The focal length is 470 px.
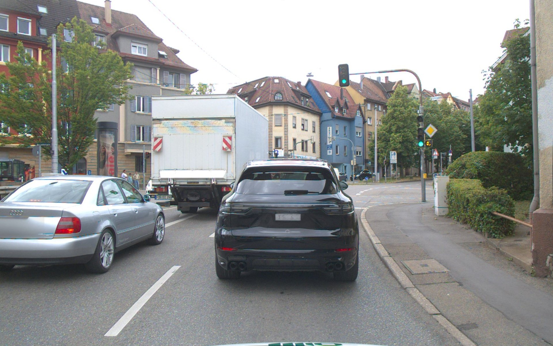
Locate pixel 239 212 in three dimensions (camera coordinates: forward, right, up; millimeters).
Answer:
(5955, -536, -515)

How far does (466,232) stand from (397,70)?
12.5 metres

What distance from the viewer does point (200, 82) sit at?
53.6 meters

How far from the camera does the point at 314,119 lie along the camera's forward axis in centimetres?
7731

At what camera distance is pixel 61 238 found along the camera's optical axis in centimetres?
604

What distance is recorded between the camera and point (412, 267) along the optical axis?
22.9ft

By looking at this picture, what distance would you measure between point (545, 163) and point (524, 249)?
157 centimetres

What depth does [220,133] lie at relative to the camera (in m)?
13.4

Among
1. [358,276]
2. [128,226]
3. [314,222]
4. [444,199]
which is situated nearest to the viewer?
[314,222]

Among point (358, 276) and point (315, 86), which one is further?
point (315, 86)

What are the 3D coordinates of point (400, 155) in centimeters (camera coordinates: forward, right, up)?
(6516, 1669, 193)

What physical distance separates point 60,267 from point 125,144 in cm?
4812

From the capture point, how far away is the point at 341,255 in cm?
568

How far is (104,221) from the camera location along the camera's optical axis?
6750mm

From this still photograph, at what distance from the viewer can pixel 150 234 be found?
8.77 metres

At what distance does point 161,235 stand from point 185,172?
166 inches

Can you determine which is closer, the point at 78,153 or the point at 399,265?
the point at 399,265

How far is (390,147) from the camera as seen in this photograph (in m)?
63.8

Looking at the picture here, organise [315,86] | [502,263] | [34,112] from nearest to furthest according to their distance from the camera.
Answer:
[502,263]
[34,112]
[315,86]

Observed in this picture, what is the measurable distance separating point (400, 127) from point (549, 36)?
60.7m

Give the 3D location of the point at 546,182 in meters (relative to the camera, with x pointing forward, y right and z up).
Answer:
(6.34, 3.62, -0.16)

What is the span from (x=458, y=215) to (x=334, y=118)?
67.4 metres

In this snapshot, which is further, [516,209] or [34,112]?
[34,112]
